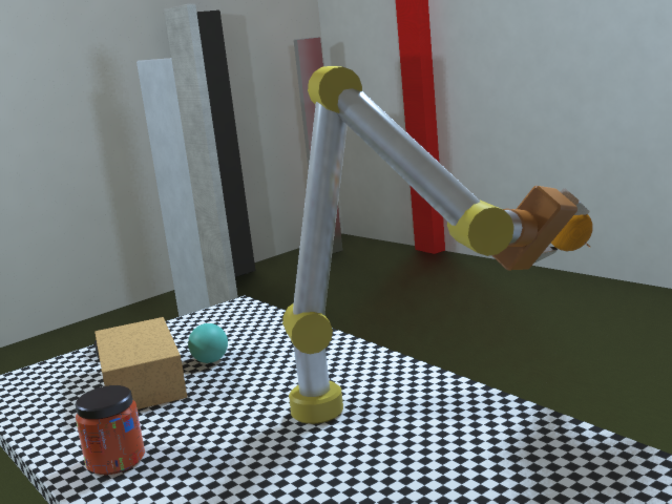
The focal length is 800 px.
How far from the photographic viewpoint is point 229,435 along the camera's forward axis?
109.4cm

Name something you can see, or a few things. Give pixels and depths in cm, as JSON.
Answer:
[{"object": "ball", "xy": [208, 342], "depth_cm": 131.2}, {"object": "box", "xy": [142, 361], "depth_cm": 119.3}, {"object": "jar", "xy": [109, 429], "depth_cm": 100.4}]

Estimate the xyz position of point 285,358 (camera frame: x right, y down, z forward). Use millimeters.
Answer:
(-85, 178, 1332)

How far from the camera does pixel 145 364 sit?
1.189m

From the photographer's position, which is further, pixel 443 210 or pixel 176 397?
pixel 176 397

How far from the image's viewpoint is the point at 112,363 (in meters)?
1.197

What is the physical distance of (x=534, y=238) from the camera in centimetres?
102.0

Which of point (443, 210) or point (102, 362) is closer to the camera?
point (443, 210)

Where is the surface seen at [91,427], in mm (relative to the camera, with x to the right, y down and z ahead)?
(-307, 221, 1002)

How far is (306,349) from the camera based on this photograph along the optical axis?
1.071 m

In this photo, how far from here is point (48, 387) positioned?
131.6 cm

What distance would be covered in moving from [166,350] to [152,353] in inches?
0.83

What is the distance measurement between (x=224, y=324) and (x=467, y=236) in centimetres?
73.2

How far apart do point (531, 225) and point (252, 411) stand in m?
0.479

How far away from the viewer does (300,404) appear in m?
1.093

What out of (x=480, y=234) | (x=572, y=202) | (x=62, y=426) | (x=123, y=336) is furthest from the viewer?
(x=123, y=336)

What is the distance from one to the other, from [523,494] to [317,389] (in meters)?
0.325

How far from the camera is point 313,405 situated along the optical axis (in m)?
1.088
